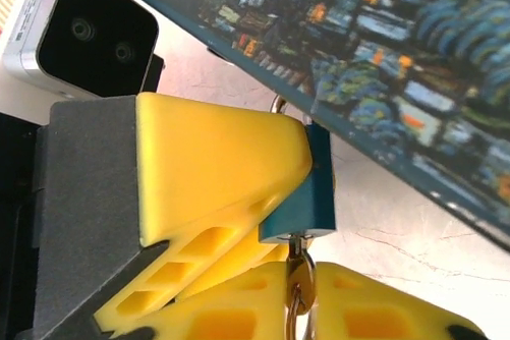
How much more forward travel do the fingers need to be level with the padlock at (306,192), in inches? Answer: 0.4 in
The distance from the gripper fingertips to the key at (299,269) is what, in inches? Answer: 0.3 in
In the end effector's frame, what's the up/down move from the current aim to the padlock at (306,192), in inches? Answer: up 0.7 in
